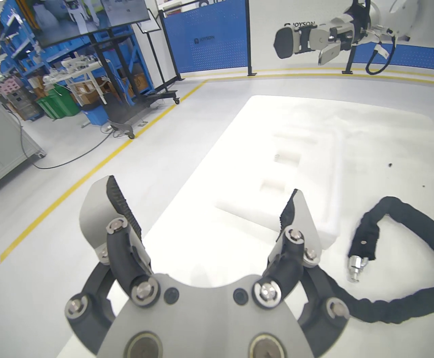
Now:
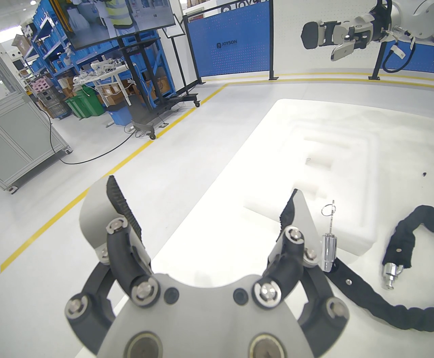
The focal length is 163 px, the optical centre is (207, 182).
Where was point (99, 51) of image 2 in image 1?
[70, 48]
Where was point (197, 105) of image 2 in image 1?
[177, 103]
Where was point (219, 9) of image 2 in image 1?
[197, 4]
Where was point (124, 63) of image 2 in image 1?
[97, 60]
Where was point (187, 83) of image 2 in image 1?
[166, 80]
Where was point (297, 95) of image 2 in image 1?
[275, 90]
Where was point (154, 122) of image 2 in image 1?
[132, 121]
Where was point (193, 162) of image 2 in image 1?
[175, 161]
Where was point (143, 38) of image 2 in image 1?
[116, 34]
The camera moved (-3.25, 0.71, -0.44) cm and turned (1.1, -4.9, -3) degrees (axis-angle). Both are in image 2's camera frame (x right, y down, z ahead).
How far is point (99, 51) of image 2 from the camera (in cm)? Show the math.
In image 1: (70, 48)
Lens distortion: too large to triangulate
Estimated depth ≈ 251.2 cm
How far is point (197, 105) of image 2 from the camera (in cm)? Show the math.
In image 1: (177, 103)
Lens distortion: small
Corrected for the turn = (177, 103) rotated by (-1.1, 4.9, 3) degrees = (195, 107)
Disparity in x = 195 - 197 = -2 px, too small to triangulate
Estimated depth ≈ 252.3 cm
